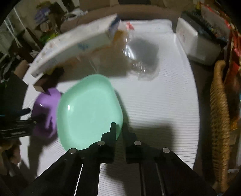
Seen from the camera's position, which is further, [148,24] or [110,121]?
[148,24]

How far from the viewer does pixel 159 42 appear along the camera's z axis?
230mm

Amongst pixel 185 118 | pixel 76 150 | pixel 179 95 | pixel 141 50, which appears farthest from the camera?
pixel 141 50

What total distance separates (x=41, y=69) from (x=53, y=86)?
6.7 cm

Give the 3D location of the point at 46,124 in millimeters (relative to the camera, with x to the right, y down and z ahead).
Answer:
(-179, 61, 177)

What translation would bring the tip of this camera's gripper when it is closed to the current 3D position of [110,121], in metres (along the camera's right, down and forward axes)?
(-0.013, -0.004, 0.013)

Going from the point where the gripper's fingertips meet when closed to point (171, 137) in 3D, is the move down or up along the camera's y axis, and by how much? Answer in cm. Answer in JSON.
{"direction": "down", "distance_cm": 2.6}

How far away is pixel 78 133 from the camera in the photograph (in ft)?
0.484

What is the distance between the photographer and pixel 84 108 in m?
0.162

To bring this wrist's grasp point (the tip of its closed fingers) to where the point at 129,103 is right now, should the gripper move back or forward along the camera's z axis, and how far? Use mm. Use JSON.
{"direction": "forward", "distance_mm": 39}

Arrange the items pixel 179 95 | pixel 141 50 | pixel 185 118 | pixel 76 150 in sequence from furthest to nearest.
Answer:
pixel 141 50, pixel 179 95, pixel 185 118, pixel 76 150

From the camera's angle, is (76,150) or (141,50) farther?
(141,50)

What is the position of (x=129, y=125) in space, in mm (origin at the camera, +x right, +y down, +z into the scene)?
(19, 42, 151)

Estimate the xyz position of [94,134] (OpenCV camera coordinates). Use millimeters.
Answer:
(-38, 56, 141)

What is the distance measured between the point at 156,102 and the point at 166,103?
0.86 inches

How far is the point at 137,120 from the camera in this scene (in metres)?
0.152

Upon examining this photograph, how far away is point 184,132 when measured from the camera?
12.6cm

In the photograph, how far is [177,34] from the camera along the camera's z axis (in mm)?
213

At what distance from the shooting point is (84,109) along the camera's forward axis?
0.162 m

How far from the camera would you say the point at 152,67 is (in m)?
0.193

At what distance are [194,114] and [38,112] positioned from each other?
0.384 m

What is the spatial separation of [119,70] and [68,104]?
5.21 inches

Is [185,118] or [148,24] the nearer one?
[185,118]

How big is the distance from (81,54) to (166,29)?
1.100ft

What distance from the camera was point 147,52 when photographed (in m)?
0.215

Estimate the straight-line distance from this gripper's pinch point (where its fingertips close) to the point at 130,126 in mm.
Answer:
29

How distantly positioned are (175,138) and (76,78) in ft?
0.843
